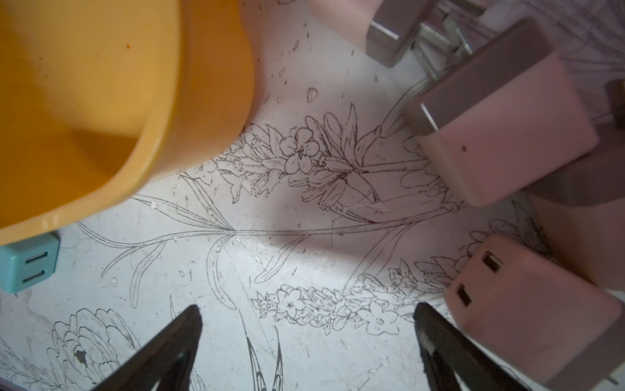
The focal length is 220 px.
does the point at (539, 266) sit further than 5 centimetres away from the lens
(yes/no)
yes
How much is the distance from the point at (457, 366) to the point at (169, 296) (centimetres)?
17.3 centimetres
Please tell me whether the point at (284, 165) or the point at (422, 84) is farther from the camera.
the point at (284, 165)
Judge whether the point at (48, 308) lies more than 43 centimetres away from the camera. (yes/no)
no
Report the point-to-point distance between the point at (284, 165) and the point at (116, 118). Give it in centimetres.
11.1 centimetres
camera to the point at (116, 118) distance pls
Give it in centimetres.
13.4 centimetres
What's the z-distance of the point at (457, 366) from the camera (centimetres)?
7.1 centimetres
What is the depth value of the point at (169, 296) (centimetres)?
15.8 centimetres
